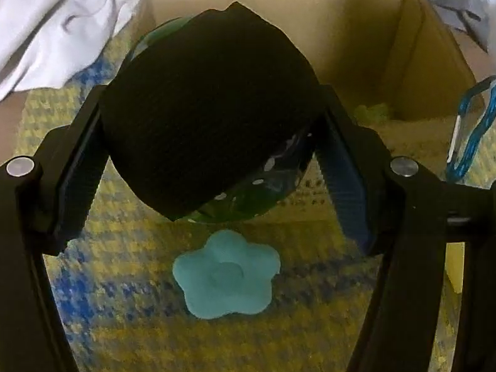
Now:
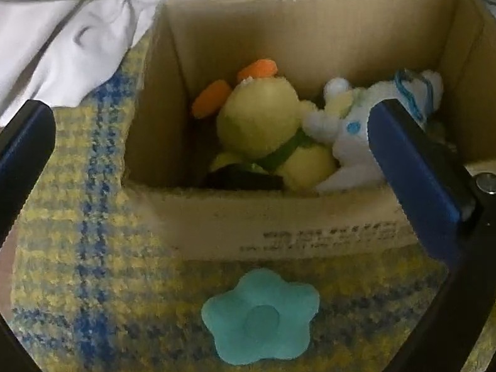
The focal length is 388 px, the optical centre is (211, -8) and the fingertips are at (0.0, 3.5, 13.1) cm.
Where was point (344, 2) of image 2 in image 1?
out of view
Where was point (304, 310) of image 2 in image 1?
[266, 269]
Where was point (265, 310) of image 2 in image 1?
[231, 267]
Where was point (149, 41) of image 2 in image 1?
[128, 30]
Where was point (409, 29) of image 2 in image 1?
[360, 21]
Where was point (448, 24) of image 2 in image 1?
[396, 19]
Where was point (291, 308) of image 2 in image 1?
[254, 267]
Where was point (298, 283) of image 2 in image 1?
[261, 245]
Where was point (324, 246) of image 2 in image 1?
[284, 212]
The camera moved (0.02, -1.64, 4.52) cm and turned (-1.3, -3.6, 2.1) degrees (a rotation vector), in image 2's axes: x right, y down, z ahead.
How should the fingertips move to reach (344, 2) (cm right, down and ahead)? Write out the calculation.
In image 1: out of view, so can't triangulate
Depth ≈ 26.4 cm
Right of the camera ≈ 9.5 cm
Down from the camera ≈ 0.7 cm
Offset = (right, down, depth) − fingertips = (9.5, 0.7, 26.4) − (0.0, 3.5, 13.1) = (9.5, -2.8, 13.3) cm
Is that point where the fingertips would close? no
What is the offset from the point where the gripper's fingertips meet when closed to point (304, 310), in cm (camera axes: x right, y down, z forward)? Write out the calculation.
In image 1: (266, 269)
Lens distortion: too large to triangulate
Depth ≈ 19.1 cm
Right of the camera ≈ 6.3 cm
Down from the camera ≈ 21.6 cm
Offset = (right, down, depth) − fingertips = (6.3, 21.6, 19.1) − (0.0, 3.5, 13.1) = (6.3, 18.1, 6.0) cm
Is that point where the fingertips would close? no
